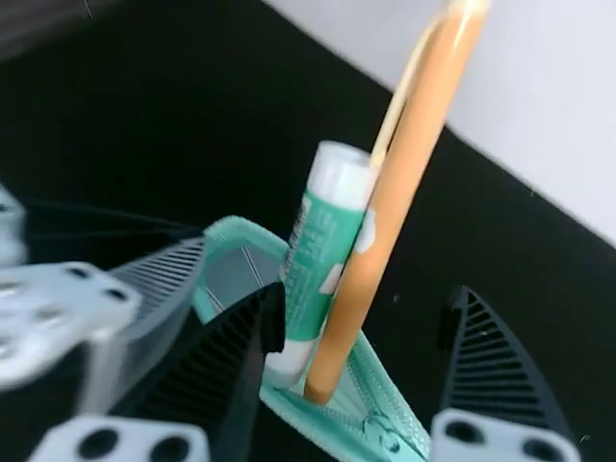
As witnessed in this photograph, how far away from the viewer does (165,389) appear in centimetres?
8.9

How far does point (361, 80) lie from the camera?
1.841 feet

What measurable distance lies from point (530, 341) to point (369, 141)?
261mm

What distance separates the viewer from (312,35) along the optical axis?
0.590 meters

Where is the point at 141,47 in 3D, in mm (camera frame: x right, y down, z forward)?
(-219, -238, 594)

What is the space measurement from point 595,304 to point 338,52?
16.07 inches

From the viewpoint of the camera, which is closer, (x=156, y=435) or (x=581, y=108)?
(x=156, y=435)

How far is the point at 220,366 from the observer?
0.097 metres

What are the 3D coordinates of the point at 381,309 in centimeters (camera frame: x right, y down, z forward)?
(7.1, 7.8, 39.6)

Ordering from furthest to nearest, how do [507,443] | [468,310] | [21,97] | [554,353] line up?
[21,97]
[554,353]
[468,310]
[507,443]

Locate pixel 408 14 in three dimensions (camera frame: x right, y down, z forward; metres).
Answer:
(0.110, -0.217, 0.457)

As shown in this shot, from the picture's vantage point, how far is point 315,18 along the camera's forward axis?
0.565 meters

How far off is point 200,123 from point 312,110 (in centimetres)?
13.5

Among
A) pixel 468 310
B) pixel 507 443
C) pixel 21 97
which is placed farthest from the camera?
pixel 21 97

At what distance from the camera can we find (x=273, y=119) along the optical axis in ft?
1.719

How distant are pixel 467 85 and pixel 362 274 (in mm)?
381

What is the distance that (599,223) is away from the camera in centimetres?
43.5

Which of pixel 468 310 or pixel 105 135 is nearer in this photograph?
pixel 468 310

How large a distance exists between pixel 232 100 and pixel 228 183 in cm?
12.9

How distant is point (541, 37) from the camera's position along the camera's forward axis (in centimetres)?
37.5

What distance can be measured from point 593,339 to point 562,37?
0.850 feet

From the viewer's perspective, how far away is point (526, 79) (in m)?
0.408

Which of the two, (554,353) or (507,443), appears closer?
(507,443)
